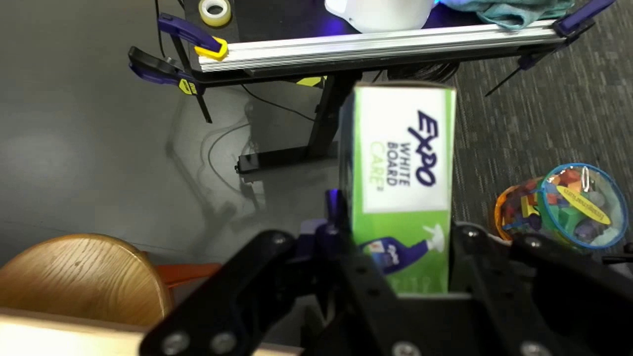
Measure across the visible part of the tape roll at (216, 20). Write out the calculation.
Real span: about 4.5 cm
Edge pixels: (200, 13), (231, 13)
Apparent span = 231 - 200 = 31 px
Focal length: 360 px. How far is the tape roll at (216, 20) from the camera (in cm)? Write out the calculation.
Depth = focal length * real span / apparent span = 360 * 4.5 / 31 = 52.3 cm
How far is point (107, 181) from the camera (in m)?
1.418
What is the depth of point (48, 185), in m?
1.396
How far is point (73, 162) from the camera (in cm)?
142.5
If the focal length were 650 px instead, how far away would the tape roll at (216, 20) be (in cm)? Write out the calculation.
Depth = focal length * real span / apparent span = 650 * 4.5 / 31 = 94.4 cm
